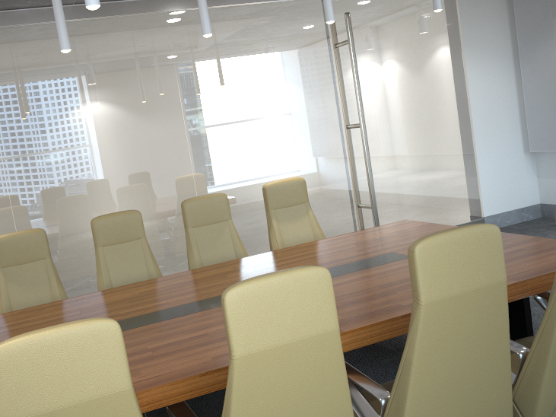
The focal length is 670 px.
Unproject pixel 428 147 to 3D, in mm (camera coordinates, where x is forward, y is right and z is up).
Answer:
(8989, 1988, 810)

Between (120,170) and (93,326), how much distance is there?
5.35 meters

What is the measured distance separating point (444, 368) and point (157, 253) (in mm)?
5157

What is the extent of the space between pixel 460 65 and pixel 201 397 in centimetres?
605

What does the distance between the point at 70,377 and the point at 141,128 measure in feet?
18.1

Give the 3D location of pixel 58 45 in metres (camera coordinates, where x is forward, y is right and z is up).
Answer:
(7.06, -2.33, 1.73)

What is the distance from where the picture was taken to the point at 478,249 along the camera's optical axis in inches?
111

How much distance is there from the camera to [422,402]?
9.50 feet

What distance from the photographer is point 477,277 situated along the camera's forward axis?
2820 millimetres

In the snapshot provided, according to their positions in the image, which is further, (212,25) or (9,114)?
(212,25)

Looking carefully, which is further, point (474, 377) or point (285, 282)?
point (474, 377)

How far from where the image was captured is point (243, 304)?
95.3 inches

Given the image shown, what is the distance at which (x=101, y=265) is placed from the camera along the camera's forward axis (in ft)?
18.3

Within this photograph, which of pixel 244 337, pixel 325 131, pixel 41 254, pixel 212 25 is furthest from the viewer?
pixel 325 131

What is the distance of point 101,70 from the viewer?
725 cm

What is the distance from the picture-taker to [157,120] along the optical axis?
752cm

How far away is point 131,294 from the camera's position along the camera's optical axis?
4808 millimetres

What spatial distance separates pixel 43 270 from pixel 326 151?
4054 mm

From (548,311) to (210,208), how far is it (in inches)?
134

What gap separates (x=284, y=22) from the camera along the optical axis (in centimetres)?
805

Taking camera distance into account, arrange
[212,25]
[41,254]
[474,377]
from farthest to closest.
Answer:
[212,25]
[41,254]
[474,377]

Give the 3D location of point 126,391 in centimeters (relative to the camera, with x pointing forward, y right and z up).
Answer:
(228, -51, -62)

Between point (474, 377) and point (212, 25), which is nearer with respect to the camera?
point (474, 377)
